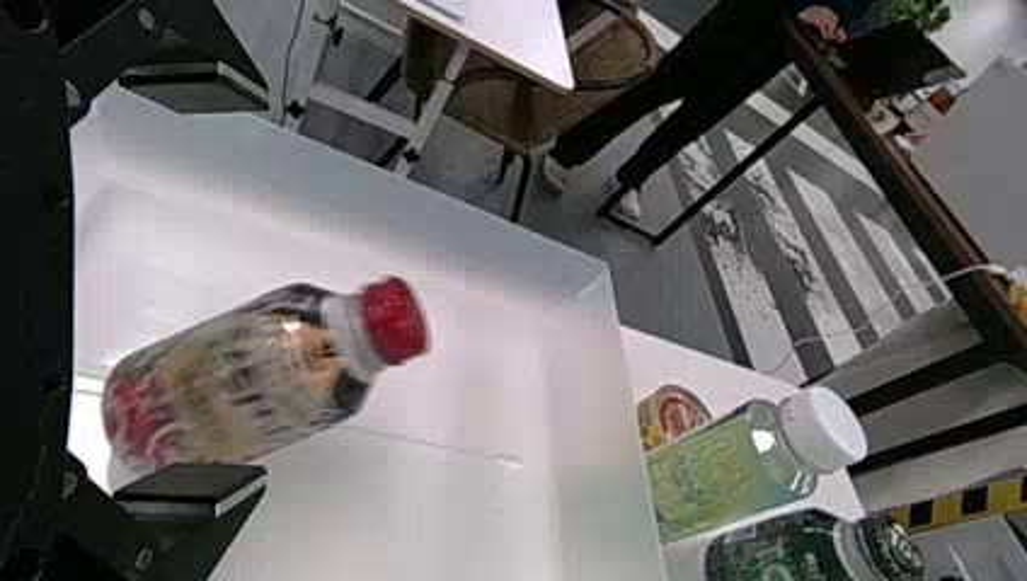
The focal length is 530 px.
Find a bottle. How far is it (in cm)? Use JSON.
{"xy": [257, 378], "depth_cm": 20.2}
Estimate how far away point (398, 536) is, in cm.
28.8
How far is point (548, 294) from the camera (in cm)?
42.6
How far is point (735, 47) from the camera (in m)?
1.665
